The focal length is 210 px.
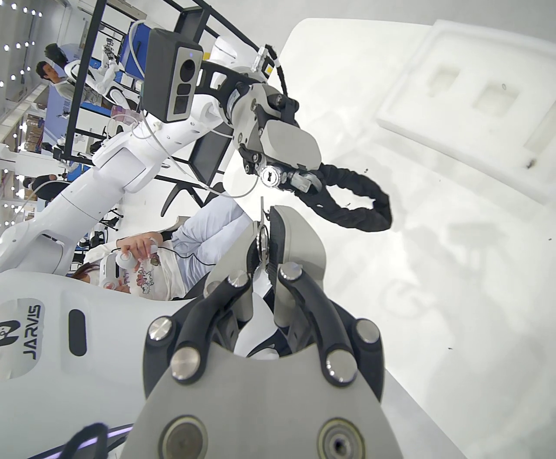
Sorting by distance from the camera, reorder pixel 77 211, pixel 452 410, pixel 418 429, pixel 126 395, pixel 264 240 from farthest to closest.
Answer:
pixel 418 429 → pixel 77 211 → pixel 452 410 → pixel 126 395 → pixel 264 240

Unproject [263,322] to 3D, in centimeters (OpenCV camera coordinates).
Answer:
(-1.7, 27.6, 55.5)

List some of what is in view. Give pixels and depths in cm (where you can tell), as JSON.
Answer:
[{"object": "white foam tray", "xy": [473, 108], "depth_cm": 30.4}, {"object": "keyhole", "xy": [269, 175], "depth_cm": 16.6}, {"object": "black fabric-covered chain", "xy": [352, 204]}, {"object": "key", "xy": [263, 217]}]

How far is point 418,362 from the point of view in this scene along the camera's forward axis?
13.77 inches

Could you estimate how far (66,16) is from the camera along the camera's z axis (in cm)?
322.7

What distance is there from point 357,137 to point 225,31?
85.16 inches

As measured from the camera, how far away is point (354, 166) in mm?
467

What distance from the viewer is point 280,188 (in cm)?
17.5

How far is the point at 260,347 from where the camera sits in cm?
51.2

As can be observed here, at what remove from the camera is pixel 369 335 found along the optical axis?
67 mm

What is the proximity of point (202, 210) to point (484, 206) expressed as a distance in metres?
0.930

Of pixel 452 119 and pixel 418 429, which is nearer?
pixel 452 119

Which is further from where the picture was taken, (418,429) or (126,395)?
(418,429)

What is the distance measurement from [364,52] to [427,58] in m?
0.162

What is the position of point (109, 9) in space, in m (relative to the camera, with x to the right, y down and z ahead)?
(-2.338, -3.087, 2.712)

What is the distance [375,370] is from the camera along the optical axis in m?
0.059

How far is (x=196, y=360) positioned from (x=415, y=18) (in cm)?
150.1

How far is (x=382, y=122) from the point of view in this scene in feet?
1.325
